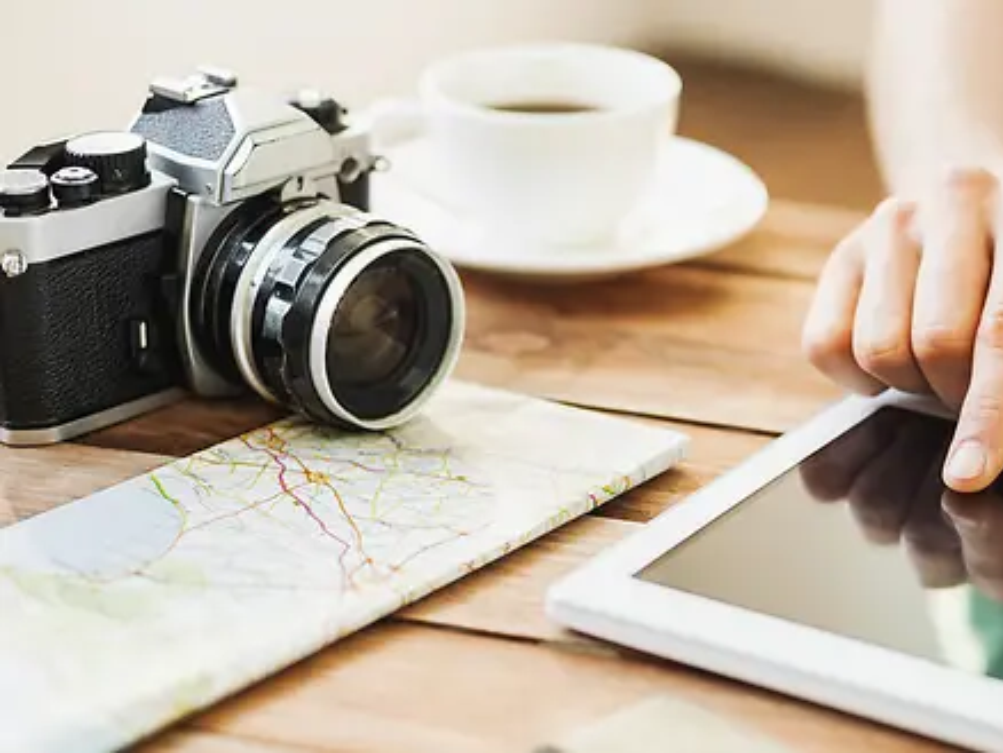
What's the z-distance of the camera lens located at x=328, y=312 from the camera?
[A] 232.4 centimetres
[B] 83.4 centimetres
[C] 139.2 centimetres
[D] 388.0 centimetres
B
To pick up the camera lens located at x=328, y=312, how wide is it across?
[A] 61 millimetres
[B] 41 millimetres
A
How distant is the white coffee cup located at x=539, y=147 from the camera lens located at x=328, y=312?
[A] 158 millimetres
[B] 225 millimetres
A
